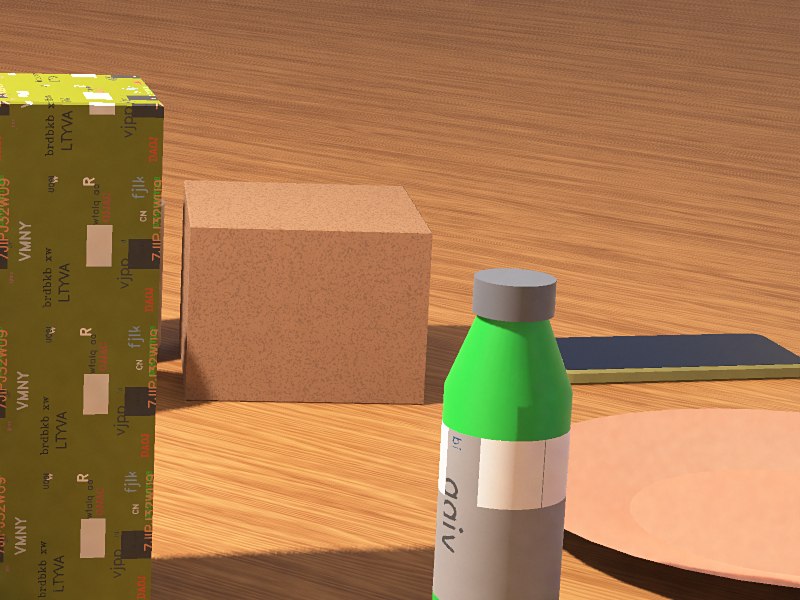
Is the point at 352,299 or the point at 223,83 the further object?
the point at 223,83

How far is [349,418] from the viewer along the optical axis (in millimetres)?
1171

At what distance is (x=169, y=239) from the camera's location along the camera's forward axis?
1.562 meters

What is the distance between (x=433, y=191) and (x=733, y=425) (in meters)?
0.666

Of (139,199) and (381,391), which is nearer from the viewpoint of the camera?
(139,199)

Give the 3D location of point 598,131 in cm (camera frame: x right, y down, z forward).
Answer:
(17.3, -14.7, 209.8)

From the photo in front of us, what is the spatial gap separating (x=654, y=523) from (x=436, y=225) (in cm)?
65.3

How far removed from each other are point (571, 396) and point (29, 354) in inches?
7.69

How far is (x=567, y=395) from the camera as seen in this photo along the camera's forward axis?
868 millimetres

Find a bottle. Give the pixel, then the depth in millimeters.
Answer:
(504, 447), 858 millimeters

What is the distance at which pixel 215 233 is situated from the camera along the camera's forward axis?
116.8 cm

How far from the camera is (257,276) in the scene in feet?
3.857

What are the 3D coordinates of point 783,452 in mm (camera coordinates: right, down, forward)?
(179, 71, 1120)

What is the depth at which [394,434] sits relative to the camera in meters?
1.147

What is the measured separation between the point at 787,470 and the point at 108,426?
0.376 metres

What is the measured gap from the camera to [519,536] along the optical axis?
867mm

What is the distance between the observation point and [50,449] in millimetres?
860

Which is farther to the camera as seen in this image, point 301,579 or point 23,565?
point 301,579
